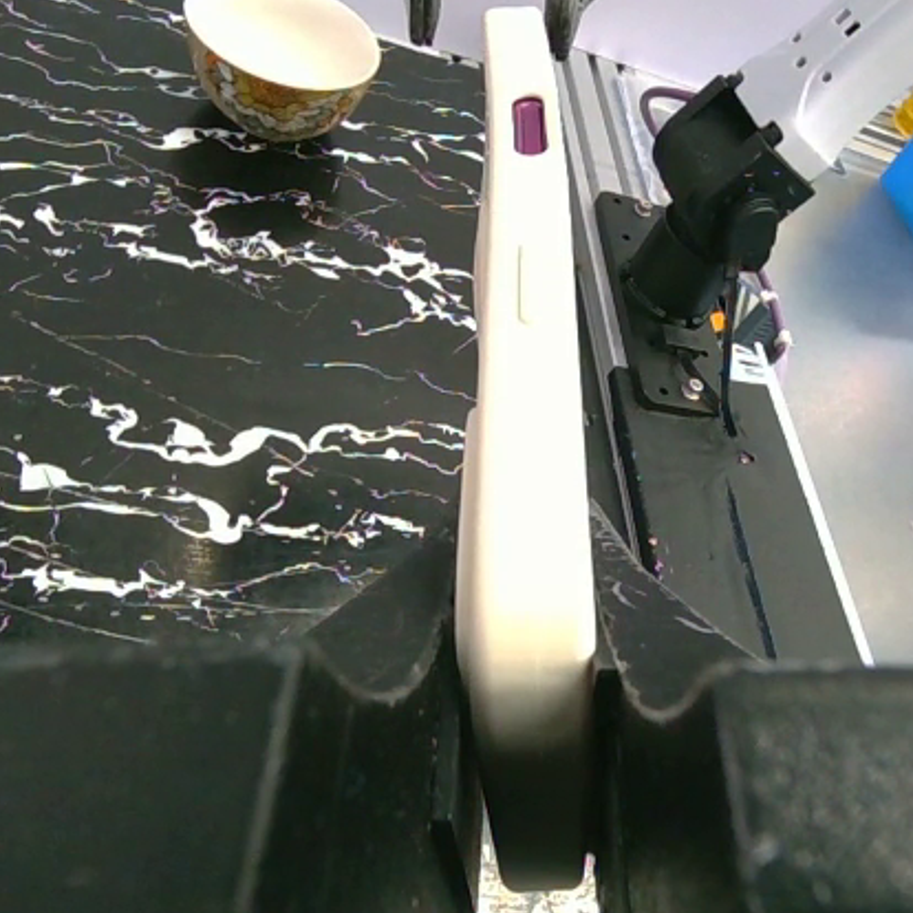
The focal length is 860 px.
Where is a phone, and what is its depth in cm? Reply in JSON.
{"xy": [528, 422], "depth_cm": 9.4}
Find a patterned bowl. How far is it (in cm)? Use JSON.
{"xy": [281, 51], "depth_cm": 54.8}
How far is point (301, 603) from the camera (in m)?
0.375
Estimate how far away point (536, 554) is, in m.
0.083
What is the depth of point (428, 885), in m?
0.075
